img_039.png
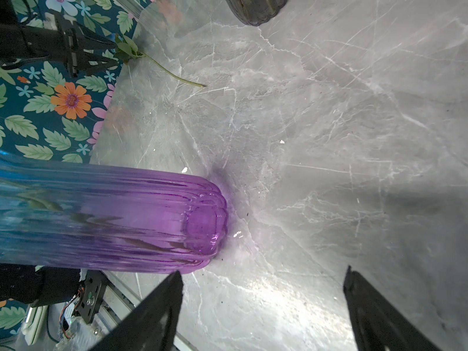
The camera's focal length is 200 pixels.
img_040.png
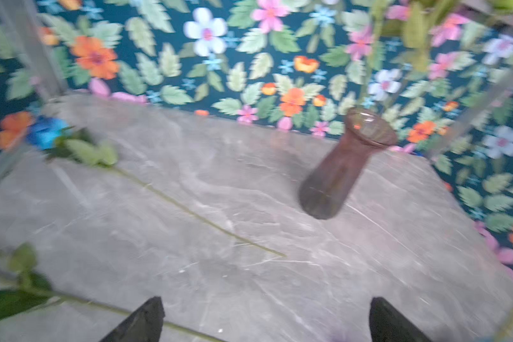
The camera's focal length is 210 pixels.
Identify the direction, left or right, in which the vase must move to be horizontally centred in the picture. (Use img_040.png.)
Left.

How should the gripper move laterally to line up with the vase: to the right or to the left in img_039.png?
Left.

